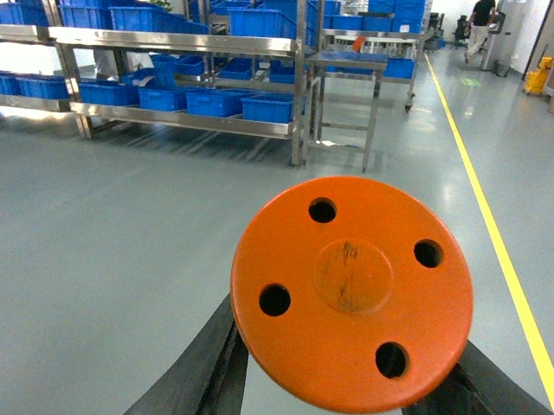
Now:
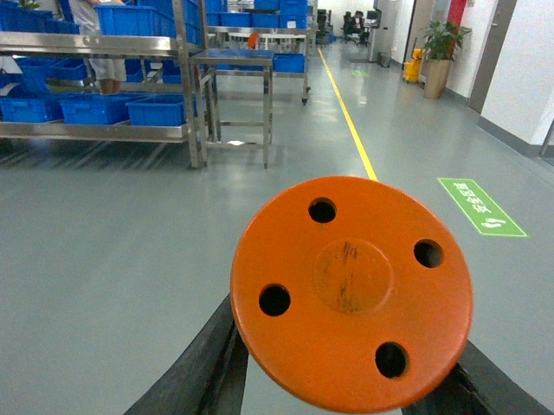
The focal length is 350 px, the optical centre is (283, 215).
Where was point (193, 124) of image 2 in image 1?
[299, 122]
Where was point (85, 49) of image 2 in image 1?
[213, 48]
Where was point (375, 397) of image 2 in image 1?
on the gripper
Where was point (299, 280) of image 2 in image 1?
moved
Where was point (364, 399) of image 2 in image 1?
on the gripper
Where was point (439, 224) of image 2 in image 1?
on the gripper
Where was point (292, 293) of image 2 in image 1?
on the gripper
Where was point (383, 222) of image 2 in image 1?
moved
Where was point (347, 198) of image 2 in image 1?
moved
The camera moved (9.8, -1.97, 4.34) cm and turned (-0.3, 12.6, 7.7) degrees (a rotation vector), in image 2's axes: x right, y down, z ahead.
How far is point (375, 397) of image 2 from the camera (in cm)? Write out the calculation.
Same point in image 1: it moves with the camera, so can't triangulate
Depth: about 6.1 cm
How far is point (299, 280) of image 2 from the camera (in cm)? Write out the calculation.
Same point in image 1: it moved, so can't triangulate
Depth: about 6.6 cm
